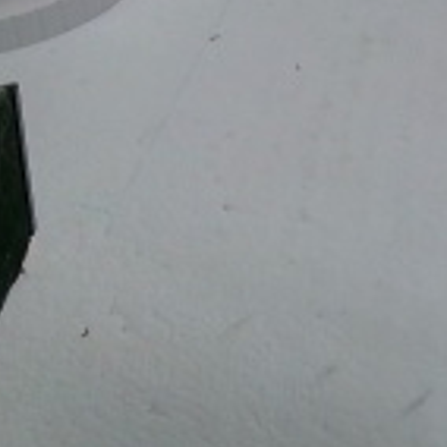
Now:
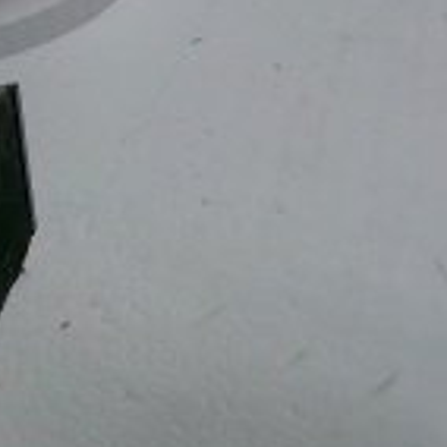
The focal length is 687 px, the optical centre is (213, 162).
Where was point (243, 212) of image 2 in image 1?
[267, 218]
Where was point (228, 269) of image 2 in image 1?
[253, 277]
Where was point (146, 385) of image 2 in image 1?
[171, 398]
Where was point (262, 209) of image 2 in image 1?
[287, 215]
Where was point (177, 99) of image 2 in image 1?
[196, 98]
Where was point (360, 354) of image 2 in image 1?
[391, 369]
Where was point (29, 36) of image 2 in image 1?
[42, 28]
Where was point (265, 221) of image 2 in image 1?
[290, 229]
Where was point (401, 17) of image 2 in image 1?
[422, 19]
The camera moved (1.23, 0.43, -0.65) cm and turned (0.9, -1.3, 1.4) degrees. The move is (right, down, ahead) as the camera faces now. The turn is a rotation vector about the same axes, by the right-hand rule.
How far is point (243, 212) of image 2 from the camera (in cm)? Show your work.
Match in image 1: (267, 218)
Lens distortion: small
Corrected for the turn = (267, 218) rotated by (-0.9, 1.3, -1.4) degrees = (284, 227)
Disparity in x = 284 − 243 = 41 px
Pixels from centre = 284 − 213 = 71 px
Depth = (focal length × move right − pixels from centre × move ahead) / disparity = (687 × 1.23 − 71 × (-0.65)) / 41 = (845.01 − (-46.15)) / 41 = 891.16 / 41 = 21.7 cm
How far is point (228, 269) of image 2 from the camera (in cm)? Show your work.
Match in image 1: (253, 277)
Lens distortion: small
Corrected for the turn = (253, 277) rotated by (-0.9, 1.3, -1.4) degrees = (272, 287)
Disparity in x = 272 − 228 = 44 px
Pixels from centre = 272 − 213 = 59 px
Depth = (focal length × move right − pixels from centre × move ahead) / disparity = (687 × 1.23 − 59 × (-0.65)) / 44 = (845.01 − (-38.35)) / 44 = 883.36 / 44 = 20.1 cm
